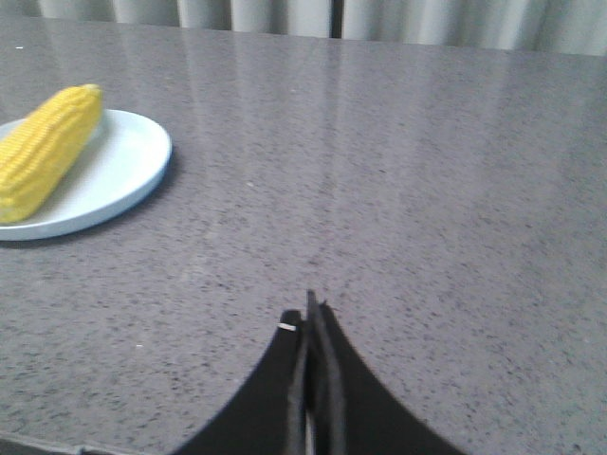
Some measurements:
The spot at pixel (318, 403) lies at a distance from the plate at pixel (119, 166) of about 0.381 meters.
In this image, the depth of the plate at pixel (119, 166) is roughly 0.416 meters.
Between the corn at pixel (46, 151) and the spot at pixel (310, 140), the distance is 0.228 meters.
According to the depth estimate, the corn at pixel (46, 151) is 0.364 meters from the camera.
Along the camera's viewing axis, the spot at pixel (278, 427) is 0.067 meters out.
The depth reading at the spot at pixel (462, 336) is 0.274 meters.
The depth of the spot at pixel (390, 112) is 0.507 meters.
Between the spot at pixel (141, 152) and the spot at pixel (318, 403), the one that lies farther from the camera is the spot at pixel (141, 152).
